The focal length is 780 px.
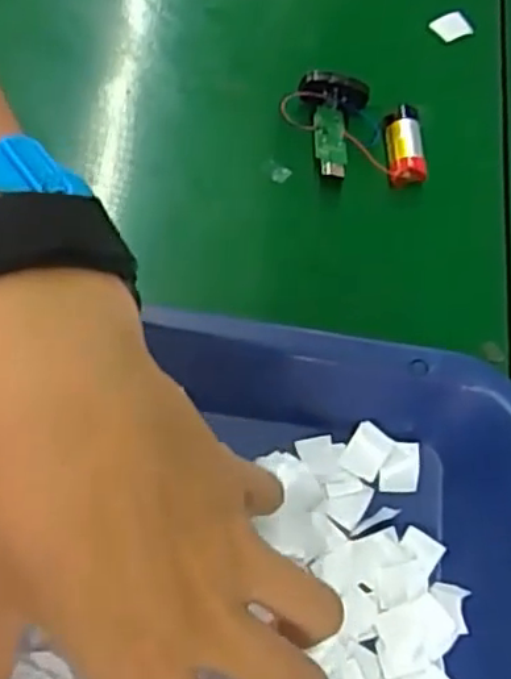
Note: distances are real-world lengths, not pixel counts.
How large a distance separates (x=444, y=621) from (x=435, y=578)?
1.7cm

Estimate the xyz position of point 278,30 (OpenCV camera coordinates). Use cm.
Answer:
(1.1, -16.2, 40.2)

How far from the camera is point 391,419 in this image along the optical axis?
319 millimetres

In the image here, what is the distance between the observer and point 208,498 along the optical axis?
0.206 meters

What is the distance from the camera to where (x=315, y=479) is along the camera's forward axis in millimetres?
309

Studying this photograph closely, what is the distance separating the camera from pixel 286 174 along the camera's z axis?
0.362 m

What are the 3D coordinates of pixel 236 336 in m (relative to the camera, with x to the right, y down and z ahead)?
(-0.008, -0.002, 0.296)

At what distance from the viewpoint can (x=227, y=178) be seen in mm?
360

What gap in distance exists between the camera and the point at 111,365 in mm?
186

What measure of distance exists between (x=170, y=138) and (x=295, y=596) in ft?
0.721

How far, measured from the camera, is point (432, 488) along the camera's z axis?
12.65 inches

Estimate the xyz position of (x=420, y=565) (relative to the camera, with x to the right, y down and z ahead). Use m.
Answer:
(0.062, 0.085, 0.307)

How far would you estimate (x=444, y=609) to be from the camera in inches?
11.74

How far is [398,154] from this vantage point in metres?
0.364

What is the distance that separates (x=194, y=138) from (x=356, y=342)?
0.432 feet
